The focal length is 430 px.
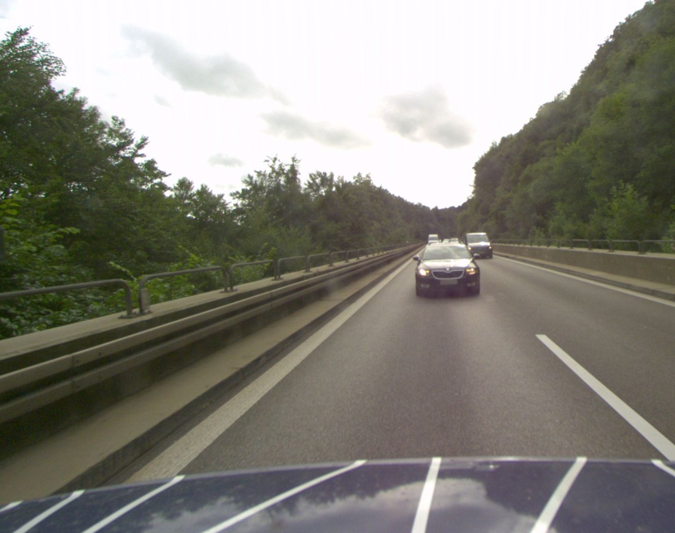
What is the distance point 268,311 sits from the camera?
25.4 feet

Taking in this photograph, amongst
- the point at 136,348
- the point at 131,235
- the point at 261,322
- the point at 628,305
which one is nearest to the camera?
the point at 136,348

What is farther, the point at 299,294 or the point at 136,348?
the point at 299,294

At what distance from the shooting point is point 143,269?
745 inches

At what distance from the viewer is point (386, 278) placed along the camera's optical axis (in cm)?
1867

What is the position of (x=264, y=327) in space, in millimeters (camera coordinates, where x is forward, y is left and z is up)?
(7834, 1113, -1010)

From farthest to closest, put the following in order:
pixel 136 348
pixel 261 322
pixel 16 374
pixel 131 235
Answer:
pixel 131 235
pixel 261 322
pixel 136 348
pixel 16 374

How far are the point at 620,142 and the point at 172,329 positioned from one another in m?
28.8

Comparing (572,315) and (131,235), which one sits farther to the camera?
(131,235)

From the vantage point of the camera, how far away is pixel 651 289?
9.48 metres

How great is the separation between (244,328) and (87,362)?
2553 mm

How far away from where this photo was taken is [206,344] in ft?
19.0

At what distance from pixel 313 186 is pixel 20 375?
41556 millimetres

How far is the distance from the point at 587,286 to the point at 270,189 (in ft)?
98.8

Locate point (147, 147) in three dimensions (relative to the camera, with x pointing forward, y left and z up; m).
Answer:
(19.02, 7.18, 4.79)

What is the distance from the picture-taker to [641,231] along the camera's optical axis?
1721cm

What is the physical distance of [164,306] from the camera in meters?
11.6

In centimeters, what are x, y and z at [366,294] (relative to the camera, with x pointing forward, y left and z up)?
(1370, -102, -86)

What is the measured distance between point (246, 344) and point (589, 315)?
6.46 m

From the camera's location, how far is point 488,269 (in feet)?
65.2

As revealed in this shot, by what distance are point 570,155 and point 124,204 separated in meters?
35.6

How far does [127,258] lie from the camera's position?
16582 millimetres

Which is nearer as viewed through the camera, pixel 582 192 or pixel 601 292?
pixel 601 292
